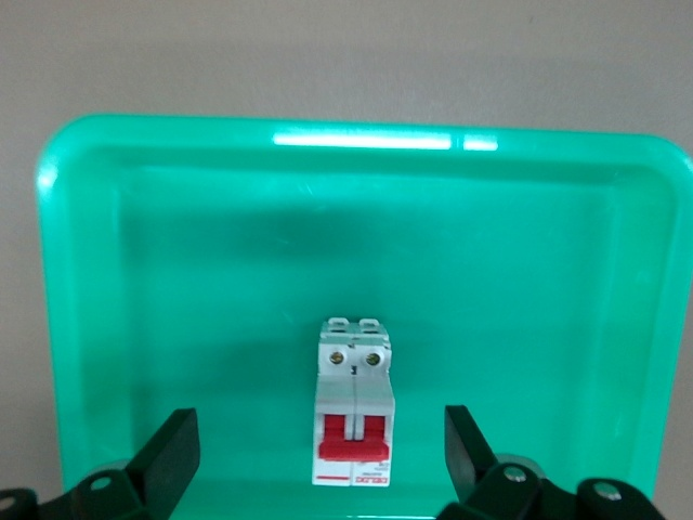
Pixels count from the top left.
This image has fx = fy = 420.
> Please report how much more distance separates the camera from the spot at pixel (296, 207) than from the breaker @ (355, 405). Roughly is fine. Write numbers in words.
five centimetres
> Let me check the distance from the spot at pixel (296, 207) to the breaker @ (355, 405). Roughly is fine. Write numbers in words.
eleven centimetres
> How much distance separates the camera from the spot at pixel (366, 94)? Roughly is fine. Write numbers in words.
twenty-two centimetres
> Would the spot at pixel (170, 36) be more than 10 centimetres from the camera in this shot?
yes
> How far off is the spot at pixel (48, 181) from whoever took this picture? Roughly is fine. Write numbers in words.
twenty centimetres
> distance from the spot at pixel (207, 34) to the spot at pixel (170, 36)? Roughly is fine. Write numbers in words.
two centimetres
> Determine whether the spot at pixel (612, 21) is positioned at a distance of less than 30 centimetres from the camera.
yes
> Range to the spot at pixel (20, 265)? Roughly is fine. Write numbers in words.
twenty-four centimetres
